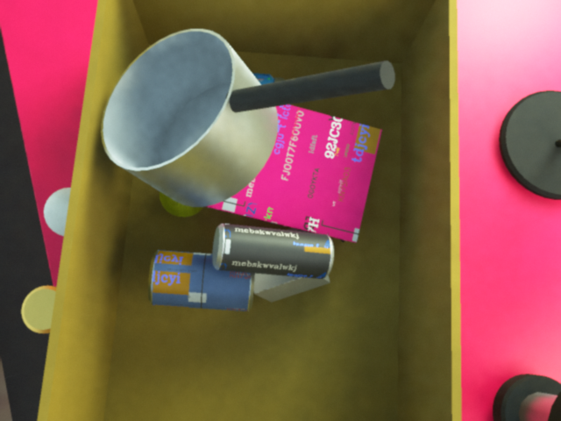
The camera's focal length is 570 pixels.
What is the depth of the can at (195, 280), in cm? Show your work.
True span ≈ 12.0 cm
Edge pixels: (149, 277), (253, 284)
Span in pixels = sqrt((253 - 149)^2 + (284 - 277)^2) = 104 px
Distance = focal length * true span / span in pixels = 570 * 12.0 / 104 = 65.8 cm
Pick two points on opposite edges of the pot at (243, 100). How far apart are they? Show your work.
True span ≈ 15.0 cm
Edge pixels: (194, 29), (274, 145)
Span in pixels = sqrt((274 - 194)^2 + (145 - 29)^2) = 141 px
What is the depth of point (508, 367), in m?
0.779
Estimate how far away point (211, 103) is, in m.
0.689
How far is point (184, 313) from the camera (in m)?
0.773
